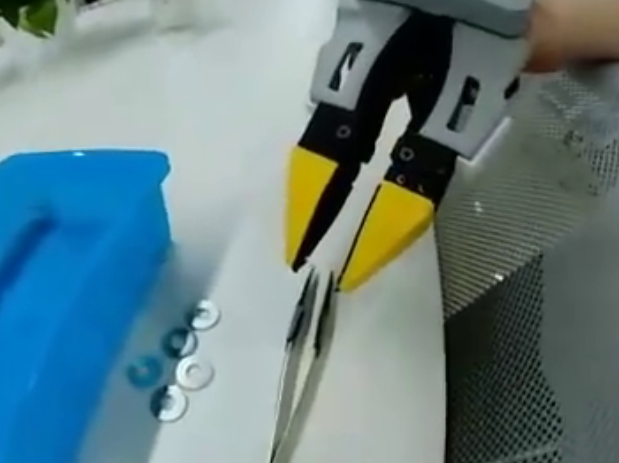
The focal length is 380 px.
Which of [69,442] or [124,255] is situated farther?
[124,255]

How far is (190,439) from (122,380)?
41 millimetres

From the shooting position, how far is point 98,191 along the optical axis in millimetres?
183

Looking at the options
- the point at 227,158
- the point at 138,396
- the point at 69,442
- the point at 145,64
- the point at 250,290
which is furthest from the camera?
the point at 145,64

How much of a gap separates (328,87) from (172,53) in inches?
16.54

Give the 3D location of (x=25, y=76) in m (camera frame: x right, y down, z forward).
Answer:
(-0.451, -0.295, 0.457)

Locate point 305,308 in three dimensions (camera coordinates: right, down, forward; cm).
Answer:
(-0.2, 3.7, 17.6)

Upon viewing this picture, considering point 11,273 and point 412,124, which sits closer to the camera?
point 412,124

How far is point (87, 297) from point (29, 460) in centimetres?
6.3

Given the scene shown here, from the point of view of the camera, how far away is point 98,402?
128mm

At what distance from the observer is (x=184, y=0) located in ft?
1.728

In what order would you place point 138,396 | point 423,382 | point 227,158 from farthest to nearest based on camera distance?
point 227,158 → point 423,382 → point 138,396

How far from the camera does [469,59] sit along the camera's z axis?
12.9cm

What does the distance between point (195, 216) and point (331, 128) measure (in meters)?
0.109

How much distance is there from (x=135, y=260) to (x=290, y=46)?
447 mm

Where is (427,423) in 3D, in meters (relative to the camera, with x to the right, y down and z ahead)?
(0.054, 0.079, 0.140)

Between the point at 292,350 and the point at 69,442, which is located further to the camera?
the point at 292,350

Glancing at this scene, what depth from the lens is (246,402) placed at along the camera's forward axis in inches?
5.49

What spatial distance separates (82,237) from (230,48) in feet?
1.278

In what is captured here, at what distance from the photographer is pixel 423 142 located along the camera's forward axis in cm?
13.3

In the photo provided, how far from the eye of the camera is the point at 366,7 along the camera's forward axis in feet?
0.476

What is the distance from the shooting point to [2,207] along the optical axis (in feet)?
0.548

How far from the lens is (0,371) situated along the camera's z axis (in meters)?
0.125
